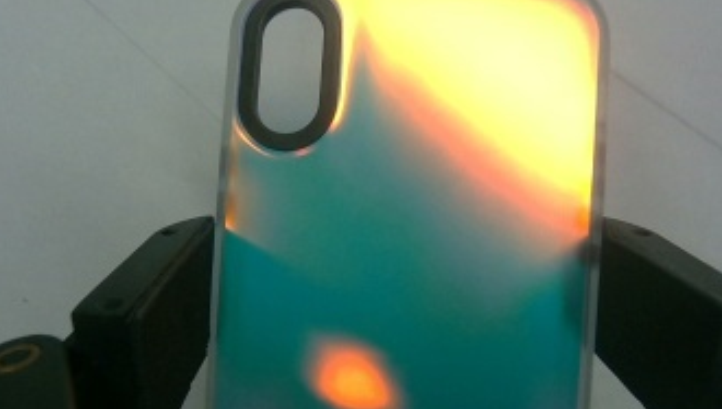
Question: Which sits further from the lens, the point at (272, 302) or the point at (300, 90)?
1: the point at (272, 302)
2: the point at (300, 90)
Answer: 2

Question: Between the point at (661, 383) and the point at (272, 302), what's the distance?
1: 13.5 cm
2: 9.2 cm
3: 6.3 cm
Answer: 3

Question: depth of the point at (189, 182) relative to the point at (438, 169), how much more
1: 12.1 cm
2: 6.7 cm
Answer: 2

